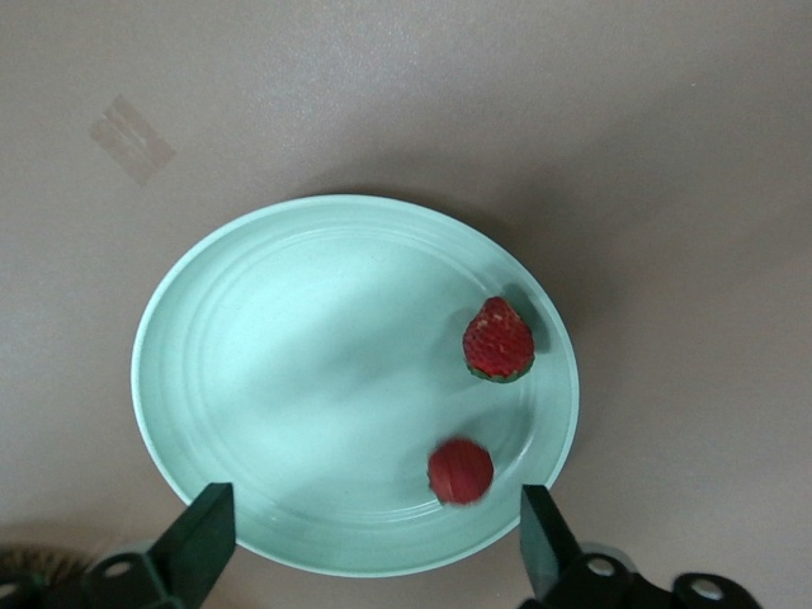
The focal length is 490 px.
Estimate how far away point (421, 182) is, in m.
0.207
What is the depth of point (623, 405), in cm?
24.5
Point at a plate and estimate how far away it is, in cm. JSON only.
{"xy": [254, 381], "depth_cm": 23.6}
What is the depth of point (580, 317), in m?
0.228
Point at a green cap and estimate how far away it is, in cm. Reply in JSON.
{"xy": [500, 377], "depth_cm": 20.6}
